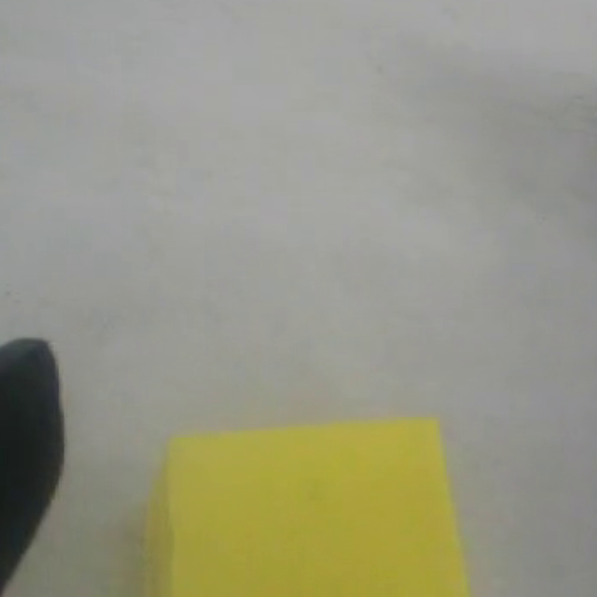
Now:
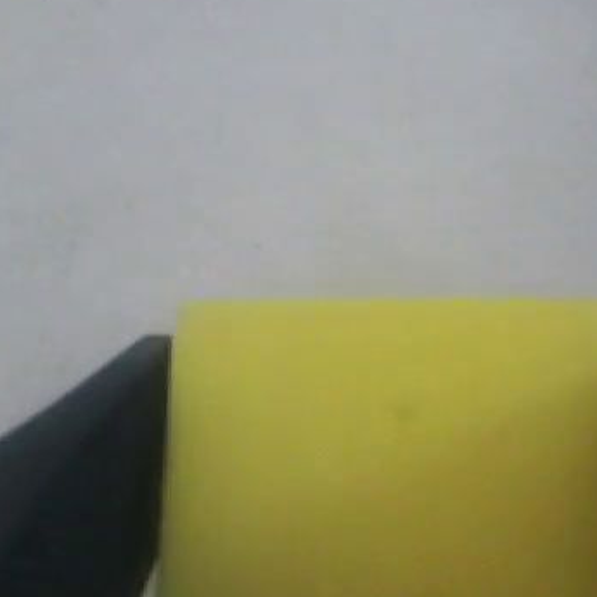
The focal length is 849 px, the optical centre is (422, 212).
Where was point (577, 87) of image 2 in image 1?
[484, 283]
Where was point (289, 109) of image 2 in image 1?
[276, 258]
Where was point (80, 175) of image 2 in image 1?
[112, 279]
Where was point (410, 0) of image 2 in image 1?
[377, 195]
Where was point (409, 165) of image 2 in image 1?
[356, 317]
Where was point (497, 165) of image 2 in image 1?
[419, 329]
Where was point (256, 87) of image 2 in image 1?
[254, 237]
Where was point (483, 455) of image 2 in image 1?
[402, 522]
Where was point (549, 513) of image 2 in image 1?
[435, 564]
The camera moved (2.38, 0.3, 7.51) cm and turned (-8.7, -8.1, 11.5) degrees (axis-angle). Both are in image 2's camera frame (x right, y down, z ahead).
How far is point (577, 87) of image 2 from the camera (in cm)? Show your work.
In image 1: (484, 283)
Lens distortion: small
Corrected for the turn = (484, 283) rotated by (8.7, 8.1, -11.5) degrees = (606, 128)
Disparity in y = 128 - 87 = 41 px
Pixels from centre = 128 - 212 = -84 px
Depth = (focal length * move down - pixels from centre * move ahead) / disparity = (849 * 0.3 - (-84) * 7.51) / 41 = (254.7 - (-630.84)) / 41 = 885.54 / 41 = 21.6 cm
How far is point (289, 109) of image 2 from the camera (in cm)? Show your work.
In image 1: (276, 258)
Lens distortion: small
Corrected for the turn = (276, 258) rotated by (8.7, 8.1, -11.5) degrees = (396, 146)
Disparity in x = 396 - 289 = 107 px
Pixels from centre = 396 - 422 = -26 px
Depth = (focal length * move right - pixels from centre * move ahead) / disparity = (849 * 2.38 - (-26) * 7.51) / 107 = (2020.62 - (-195.26)) / 107 = 2215.88 / 107 = 20.7 cm
